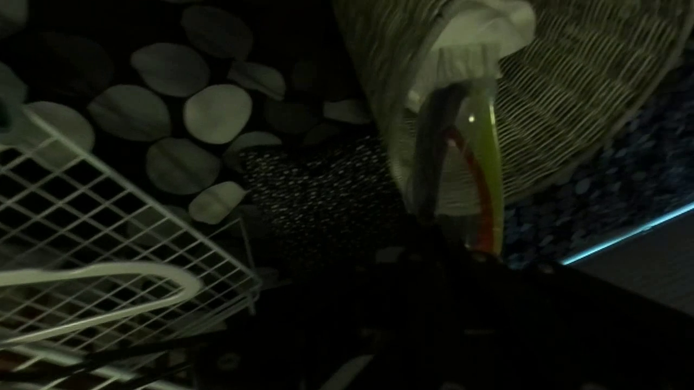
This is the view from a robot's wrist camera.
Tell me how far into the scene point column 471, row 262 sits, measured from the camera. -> 124 millimeters
